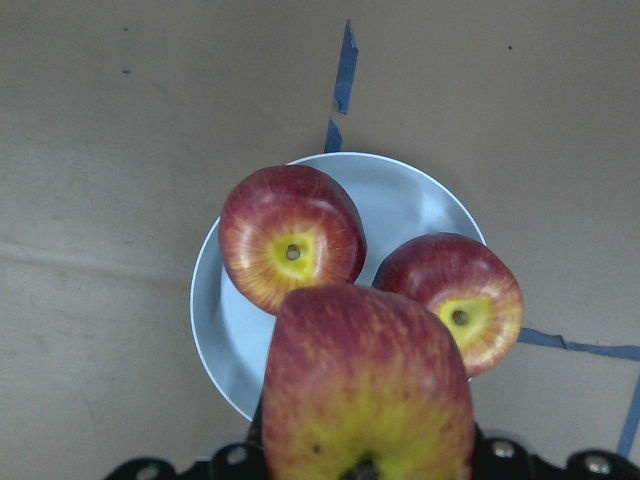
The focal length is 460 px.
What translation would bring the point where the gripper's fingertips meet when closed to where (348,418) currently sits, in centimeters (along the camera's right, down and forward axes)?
(-0.6, -1.6, -5.1)

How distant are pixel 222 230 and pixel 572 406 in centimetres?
26.6

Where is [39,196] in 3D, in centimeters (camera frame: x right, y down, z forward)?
(-17.2, -2.8, 28.3)

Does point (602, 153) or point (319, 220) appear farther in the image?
point (602, 153)

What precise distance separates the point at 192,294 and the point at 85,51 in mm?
156

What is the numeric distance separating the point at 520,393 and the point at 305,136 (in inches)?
8.78

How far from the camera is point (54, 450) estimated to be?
30.9 cm

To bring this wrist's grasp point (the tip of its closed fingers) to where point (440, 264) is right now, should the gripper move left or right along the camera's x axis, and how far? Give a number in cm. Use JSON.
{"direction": "right", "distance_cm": 4.7}

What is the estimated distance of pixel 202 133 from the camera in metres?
0.280

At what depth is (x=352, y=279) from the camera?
23.3 cm

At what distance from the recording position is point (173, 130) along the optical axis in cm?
28.0

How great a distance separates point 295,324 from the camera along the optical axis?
0.419ft

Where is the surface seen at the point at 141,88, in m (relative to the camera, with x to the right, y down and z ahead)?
(-0.107, -0.091, 0.275)

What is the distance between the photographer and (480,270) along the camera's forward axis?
0.747 ft

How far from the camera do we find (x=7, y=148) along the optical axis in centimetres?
27.8

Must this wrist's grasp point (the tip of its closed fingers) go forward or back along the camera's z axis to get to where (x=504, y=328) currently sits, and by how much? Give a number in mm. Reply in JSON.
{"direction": "forward", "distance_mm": 69}

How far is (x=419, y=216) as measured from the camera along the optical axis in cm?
28.6

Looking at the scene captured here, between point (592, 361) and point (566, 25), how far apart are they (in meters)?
0.217

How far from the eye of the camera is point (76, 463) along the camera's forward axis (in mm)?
311

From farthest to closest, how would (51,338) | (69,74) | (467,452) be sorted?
(51,338) > (69,74) > (467,452)

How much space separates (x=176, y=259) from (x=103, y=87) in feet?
0.364

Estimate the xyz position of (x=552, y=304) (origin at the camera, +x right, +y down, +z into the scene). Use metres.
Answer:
(0.152, 0.041, 0.305)

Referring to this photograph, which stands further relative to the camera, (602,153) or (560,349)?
(560,349)

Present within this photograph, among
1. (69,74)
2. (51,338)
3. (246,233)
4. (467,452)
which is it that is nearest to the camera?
(467,452)

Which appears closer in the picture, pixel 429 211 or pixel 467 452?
pixel 467 452

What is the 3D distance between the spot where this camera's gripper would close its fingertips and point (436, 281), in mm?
89

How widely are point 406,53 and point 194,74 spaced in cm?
12.7
